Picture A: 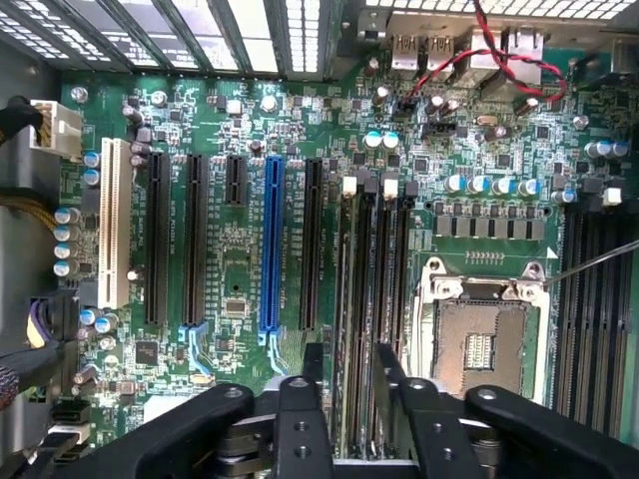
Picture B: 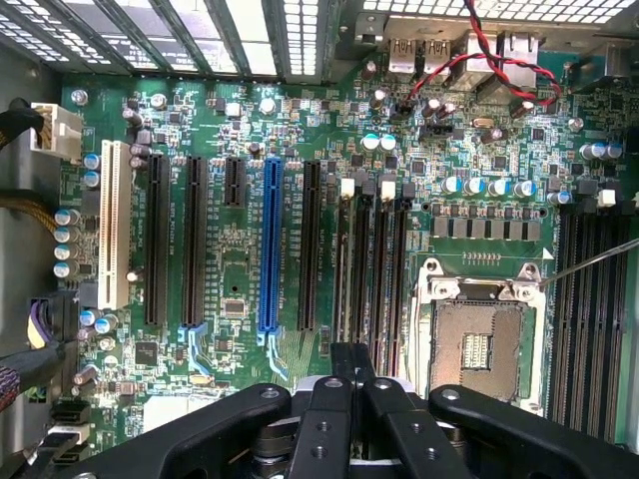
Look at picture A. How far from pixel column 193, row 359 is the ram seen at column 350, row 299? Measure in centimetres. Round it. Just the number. 9
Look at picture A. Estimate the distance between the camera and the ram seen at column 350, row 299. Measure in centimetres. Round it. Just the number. 21
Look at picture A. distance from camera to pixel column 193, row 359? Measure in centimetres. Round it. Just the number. 20
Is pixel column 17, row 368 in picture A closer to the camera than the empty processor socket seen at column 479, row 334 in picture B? Yep
